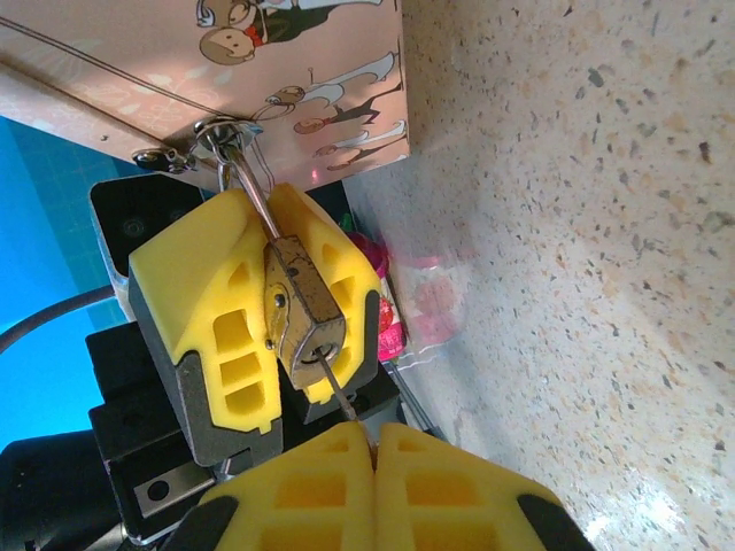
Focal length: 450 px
the spot at pixel (323, 29) camera range (mm): 101
distance from camera to the spot at pixel (510, 183) (mm): 144
camera range to the spot at pixel (546, 395) (mm): 168
3D dist the spot at pixel (623, 20) to the spot at pixel (510, 183) (mm): 64
measured distance the spot at pixel (546, 395) to the spot at pixel (320, 349) (mm): 105
the spot at pixel (486, 125) depth estimate (mm): 148
